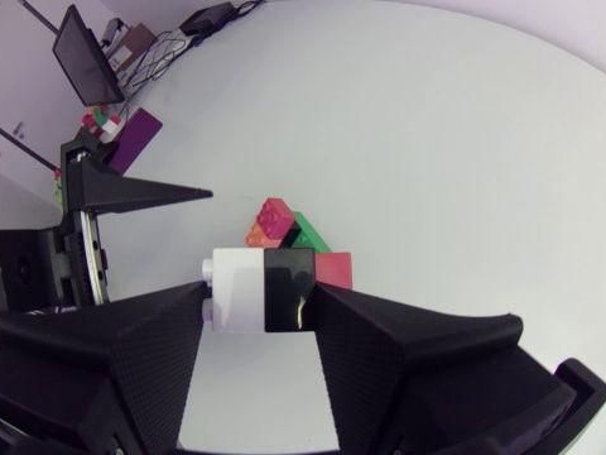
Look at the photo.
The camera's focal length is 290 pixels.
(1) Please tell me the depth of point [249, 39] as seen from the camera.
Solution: about 63.3cm
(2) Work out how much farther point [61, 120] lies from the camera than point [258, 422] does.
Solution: about 143.7cm
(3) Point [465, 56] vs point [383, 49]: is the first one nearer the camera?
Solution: yep
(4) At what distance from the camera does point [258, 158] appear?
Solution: about 42.8cm
